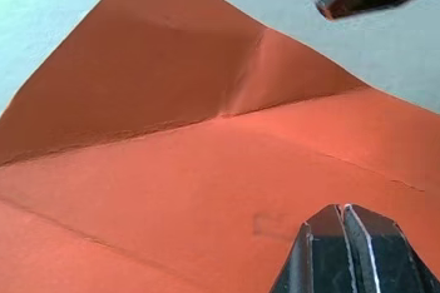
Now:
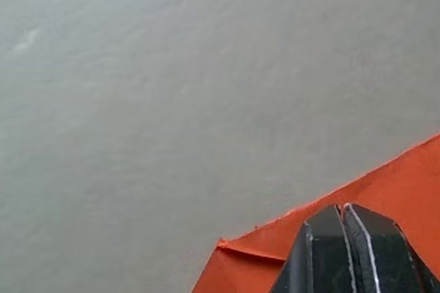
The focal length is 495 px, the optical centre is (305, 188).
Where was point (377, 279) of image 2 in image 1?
on the gripper
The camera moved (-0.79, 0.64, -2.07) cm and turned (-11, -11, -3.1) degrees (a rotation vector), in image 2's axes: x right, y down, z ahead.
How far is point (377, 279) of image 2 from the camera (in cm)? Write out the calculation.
In image 1: it moves with the camera, so can't triangulate
Estimated depth ≈ 6.7 cm
